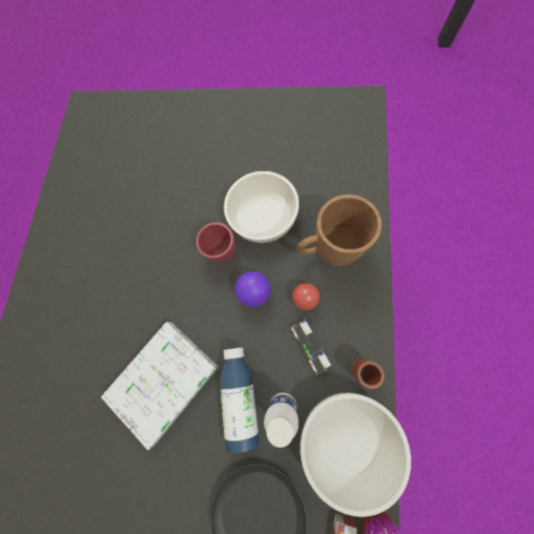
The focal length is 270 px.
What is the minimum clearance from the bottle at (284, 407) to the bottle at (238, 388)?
1.8 centimetres.
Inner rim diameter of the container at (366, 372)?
2.8 centimetres.
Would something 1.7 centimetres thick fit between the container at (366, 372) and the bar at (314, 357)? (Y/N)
Y.
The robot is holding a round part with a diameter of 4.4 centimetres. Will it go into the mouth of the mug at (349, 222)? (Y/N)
Y.
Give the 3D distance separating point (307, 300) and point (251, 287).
8.9 centimetres.
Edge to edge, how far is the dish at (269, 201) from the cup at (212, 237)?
0.6 centimetres.
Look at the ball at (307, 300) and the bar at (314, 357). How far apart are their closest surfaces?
1.5 centimetres.
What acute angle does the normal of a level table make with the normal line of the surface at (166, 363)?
0 degrees.
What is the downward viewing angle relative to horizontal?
75 degrees.
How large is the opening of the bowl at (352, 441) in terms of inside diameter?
12.8 centimetres.
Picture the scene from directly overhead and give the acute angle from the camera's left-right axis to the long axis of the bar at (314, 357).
62 degrees.
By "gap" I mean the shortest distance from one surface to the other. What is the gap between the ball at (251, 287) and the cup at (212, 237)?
4.1 centimetres.
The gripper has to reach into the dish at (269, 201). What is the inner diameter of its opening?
11.9 centimetres.
